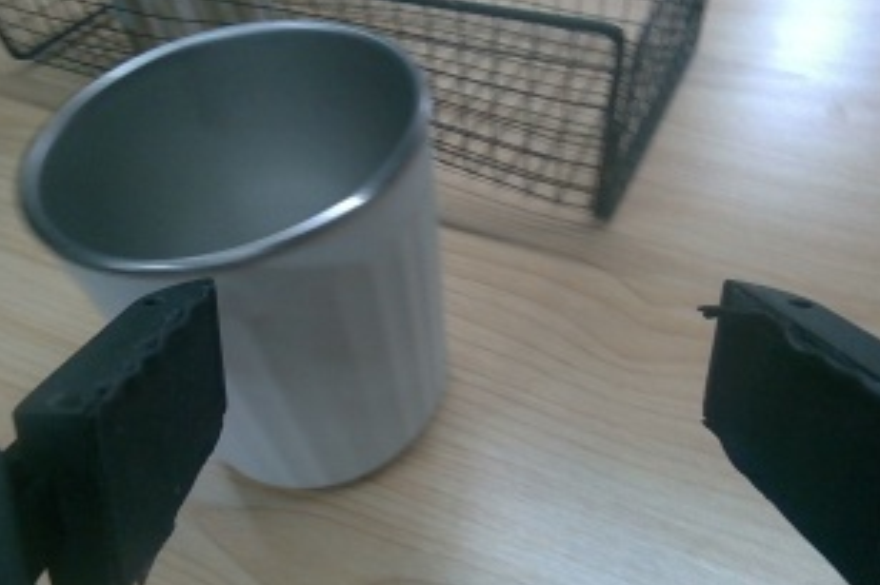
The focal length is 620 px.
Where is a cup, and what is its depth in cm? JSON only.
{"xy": [227, 166], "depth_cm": 17.4}
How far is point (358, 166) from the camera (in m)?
0.17
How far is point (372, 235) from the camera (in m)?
0.12
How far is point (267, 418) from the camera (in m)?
0.14
